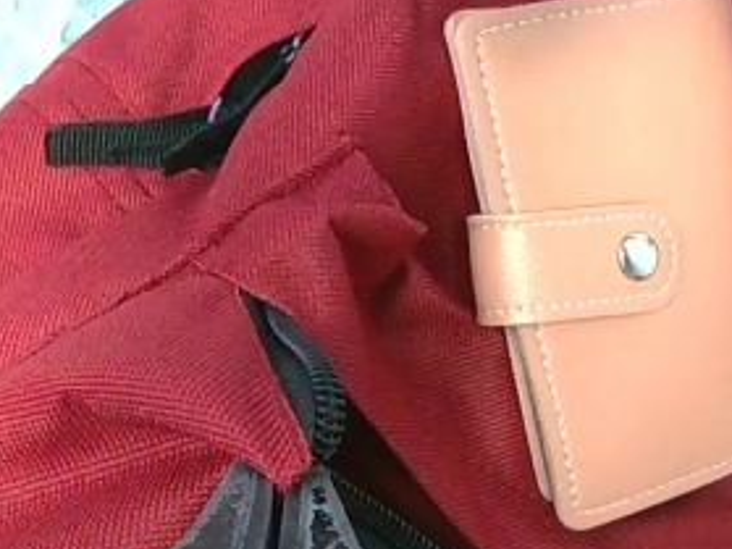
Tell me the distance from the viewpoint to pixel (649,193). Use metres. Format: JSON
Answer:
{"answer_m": 0.215}
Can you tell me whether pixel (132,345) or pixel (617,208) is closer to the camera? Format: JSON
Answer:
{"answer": "pixel (132,345)"}
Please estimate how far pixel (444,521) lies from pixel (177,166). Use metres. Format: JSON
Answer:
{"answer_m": 0.092}
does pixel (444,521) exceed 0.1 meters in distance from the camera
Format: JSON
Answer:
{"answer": true}
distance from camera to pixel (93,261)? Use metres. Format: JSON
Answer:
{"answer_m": 0.197}
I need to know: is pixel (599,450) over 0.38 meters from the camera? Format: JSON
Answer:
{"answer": false}
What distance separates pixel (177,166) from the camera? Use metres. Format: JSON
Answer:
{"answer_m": 0.218}
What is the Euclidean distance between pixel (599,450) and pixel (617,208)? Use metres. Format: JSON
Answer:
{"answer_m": 0.048}
